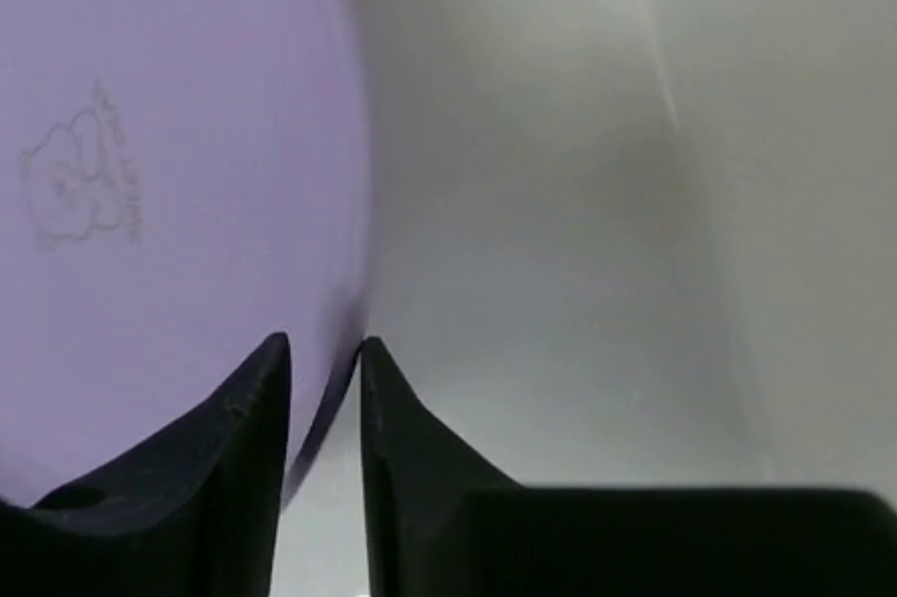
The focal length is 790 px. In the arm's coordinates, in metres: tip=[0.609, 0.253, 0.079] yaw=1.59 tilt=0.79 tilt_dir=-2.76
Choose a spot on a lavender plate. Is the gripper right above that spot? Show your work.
Lavender plate: at (75, 166)
Going straight down, the gripper lands at: (402, 300)
Gap right in the image ≈ -0.082 m
Gap up in the image ≈ 0.033 m
Image right, in the arm's axes = (cos(yaw), sin(yaw)) = (cos(1.59), sin(1.59)) = (-0.019, 1.000)
Image up, in the arm's axes = (-sin(yaw), cos(yaw)) = (-1.000, -0.019)
Move = gap right × image right + gap up × image up = -0.082 × (-0.019, 1.000) + 0.033 × (-1.000, -0.019) = (-0.031, -0.083) m
Target = tip + move = (0.609, 0.253) + (-0.031, -0.083) = (0.578, 0.170) m
Length of the move = √((-0.031)² + (-0.083)²) = 0.089 m
Lined up (within 0.02 m)? 0.089 ≥ 0.02, so no
